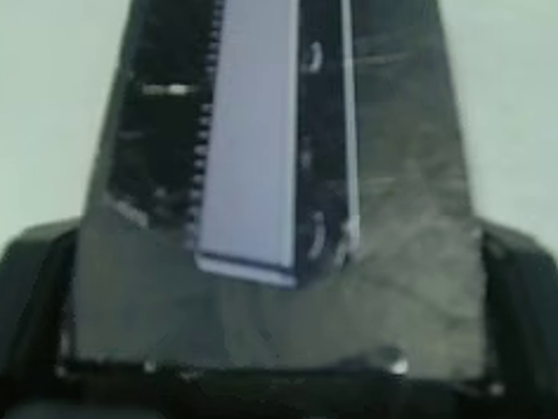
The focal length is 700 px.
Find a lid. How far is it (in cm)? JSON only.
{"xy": [273, 102], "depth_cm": 9.8}
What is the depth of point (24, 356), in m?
0.076
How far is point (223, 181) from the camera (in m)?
0.091
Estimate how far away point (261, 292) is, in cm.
8.1
